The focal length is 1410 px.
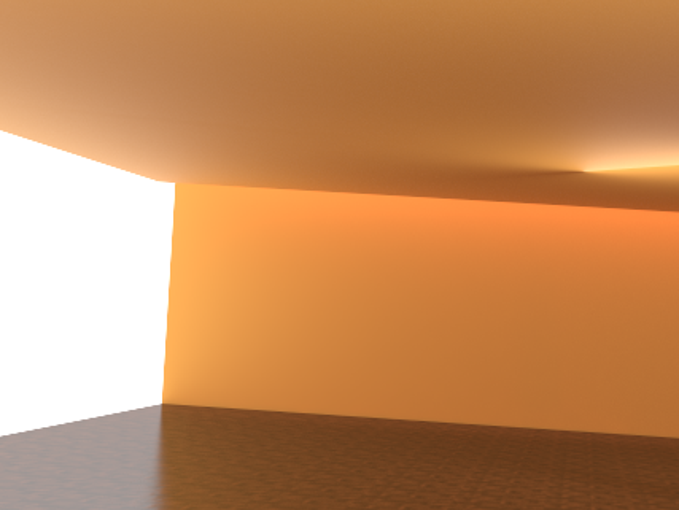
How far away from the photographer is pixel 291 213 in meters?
11.2

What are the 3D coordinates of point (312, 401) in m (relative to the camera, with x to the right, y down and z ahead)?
(-0.21, 1.15, 11.14)

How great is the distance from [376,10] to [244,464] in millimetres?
3900

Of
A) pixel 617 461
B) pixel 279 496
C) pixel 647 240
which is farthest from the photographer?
pixel 647 240

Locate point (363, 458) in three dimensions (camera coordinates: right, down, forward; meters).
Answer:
(0.14, 1.16, 8.06)

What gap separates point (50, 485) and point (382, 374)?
4.98 m

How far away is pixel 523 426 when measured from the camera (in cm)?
1085

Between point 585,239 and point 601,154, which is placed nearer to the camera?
point 601,154

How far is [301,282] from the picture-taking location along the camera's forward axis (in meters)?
11.2

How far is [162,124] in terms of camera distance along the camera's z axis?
7.24m

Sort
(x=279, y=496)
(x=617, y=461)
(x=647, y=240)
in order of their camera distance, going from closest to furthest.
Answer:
(x=279, y=496), (x=617, y=461), (x=647, y=240)

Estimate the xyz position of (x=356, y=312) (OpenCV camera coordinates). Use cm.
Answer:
(14, 45, 1111)

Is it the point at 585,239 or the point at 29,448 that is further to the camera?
the point at 585,239

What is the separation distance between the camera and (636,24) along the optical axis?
395 centimetres

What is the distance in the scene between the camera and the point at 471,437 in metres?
9.74

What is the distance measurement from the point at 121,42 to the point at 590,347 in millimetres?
6588

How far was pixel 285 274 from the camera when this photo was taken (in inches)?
442

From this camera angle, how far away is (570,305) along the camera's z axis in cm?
1082

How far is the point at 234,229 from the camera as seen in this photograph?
11.3 meters

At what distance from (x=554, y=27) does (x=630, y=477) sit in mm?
4249

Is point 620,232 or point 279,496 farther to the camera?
point 620,232

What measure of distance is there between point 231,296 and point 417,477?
168 inches

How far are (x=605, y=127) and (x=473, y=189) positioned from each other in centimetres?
359
